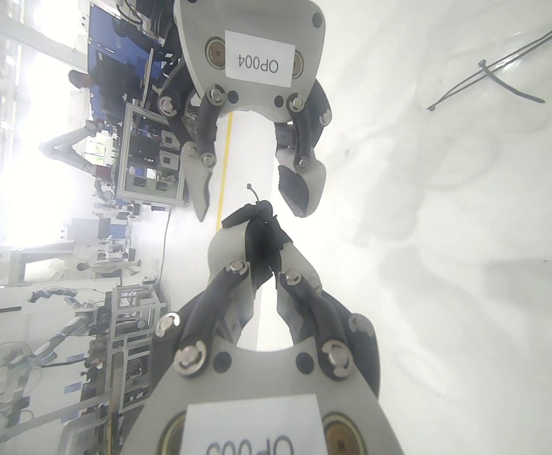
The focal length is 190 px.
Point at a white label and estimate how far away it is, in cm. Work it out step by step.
Pixel: (253, 59)
Endpoints: (225, 53), (292, 65)
Size in the image = √((292 - 225)² + (65 - 53)²) = 68 px
Real size ≈ 3.5 cm
Distance from the camera = focal length × real size / size in the image = 190 × 3.5 / 68 = 9.8 cm
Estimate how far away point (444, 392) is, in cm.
20.1
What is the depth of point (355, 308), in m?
0.280
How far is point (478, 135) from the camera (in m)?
0.196
